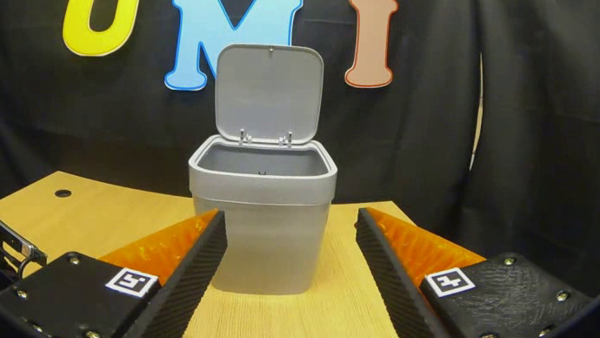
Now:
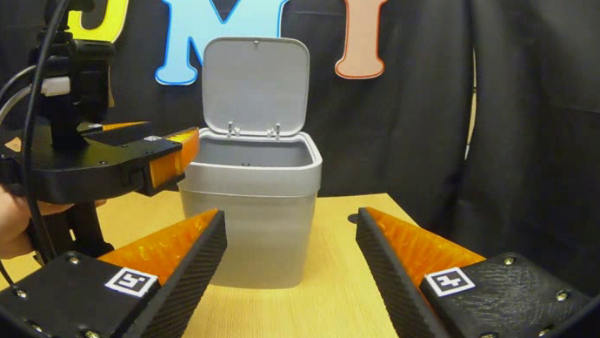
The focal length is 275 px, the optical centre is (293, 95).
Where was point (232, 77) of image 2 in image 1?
[245, 85]
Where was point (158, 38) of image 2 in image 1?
[168, 43]
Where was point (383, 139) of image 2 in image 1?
[390, 147]
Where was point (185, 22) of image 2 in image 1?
[196, 27]
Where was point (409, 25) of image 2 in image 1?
[418, 35]
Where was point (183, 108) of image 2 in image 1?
[192, 114]
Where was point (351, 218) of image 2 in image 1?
[355, 221]
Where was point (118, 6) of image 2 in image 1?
[128, 9]
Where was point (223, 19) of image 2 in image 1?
[234, 25]
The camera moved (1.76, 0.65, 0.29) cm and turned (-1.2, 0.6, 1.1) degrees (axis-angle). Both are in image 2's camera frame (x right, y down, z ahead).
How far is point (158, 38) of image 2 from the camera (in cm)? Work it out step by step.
In image 1: (168, 43)
Lens distortion: too large to triangulate
Depth by eye ≈ 64.7 cm
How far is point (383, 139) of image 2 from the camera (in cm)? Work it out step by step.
In image 1: (390, 147)
Lens distortion: too large to triangulate
Depth by eye ≈ 78.3 cm
